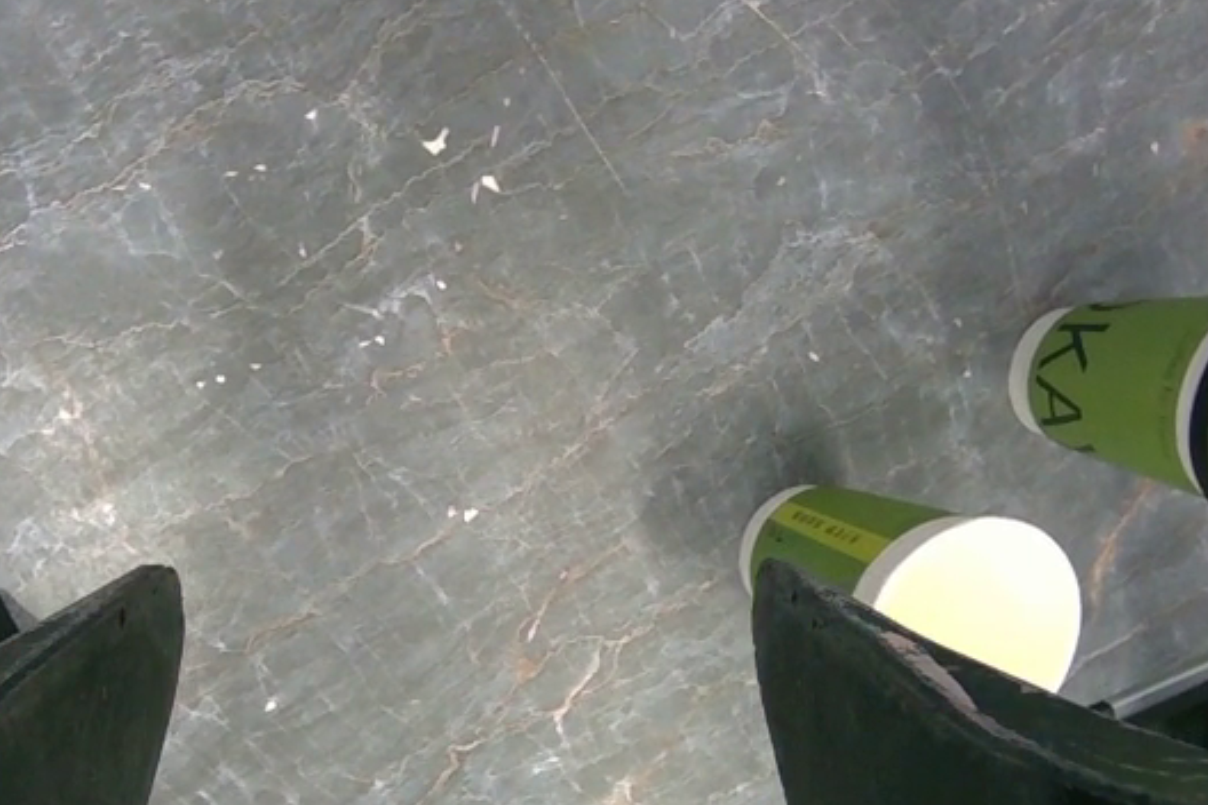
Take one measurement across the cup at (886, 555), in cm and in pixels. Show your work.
True size ~ 12.5 cm
Opposite edges: (756, 512), (1081, 621)
Size in the image = sqrt((1081 - 756)**2 + (621 - 512)**2) = 343 px
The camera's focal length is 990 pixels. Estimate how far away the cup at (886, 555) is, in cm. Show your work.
Depth = focal length * true size / size in the image = 990 * 12.5 / 343 = 36.1 cm
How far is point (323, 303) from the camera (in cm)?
37.0
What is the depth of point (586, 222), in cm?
38.8
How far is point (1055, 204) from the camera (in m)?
0.44
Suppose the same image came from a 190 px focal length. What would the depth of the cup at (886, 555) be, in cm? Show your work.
Depth = focal length * true size / size in the image = 190 * 12.5 / 343 = 6.9 cm
